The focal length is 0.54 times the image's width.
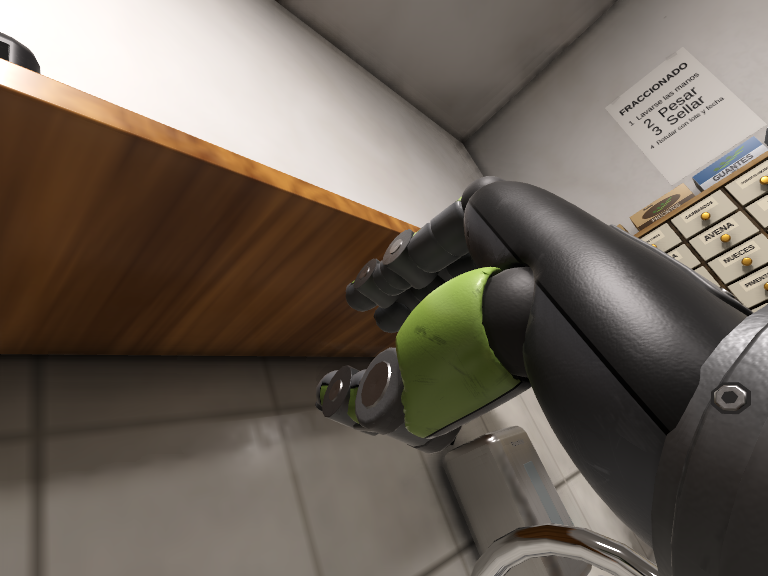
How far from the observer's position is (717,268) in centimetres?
126.0

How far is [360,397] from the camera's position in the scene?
0.119 m

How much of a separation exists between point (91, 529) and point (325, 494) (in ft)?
0.664

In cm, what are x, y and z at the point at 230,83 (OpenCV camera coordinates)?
(-28.2, -37.6, 78.6)

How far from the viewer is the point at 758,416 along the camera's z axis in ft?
0.153

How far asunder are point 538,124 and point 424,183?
0.899 metres

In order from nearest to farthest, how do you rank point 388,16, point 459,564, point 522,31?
point 459,564, point 388,16, point 522,31

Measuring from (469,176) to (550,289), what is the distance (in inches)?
70.95

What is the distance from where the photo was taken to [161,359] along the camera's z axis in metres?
0.387

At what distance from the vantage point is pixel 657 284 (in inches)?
2.74

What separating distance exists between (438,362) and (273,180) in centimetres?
20.8

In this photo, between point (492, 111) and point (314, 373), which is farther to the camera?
point (492, 111)

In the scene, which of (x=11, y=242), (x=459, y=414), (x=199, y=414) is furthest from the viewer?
(x=199, y=414)

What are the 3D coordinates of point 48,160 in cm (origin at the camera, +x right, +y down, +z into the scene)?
(-15.5, -5.9, 19.8)

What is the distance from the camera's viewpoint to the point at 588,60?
1763 mm

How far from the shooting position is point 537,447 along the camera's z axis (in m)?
0.811

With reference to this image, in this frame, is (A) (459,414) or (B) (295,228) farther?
(B) (295,228)

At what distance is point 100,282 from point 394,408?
0.257 meters

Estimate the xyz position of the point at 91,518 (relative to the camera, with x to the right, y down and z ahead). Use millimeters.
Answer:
(-198, 156, 289)

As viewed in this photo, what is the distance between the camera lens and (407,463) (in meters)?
0.536

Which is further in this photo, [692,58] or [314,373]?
[692,58]

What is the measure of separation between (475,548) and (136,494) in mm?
409

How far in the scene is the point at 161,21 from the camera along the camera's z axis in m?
0.738
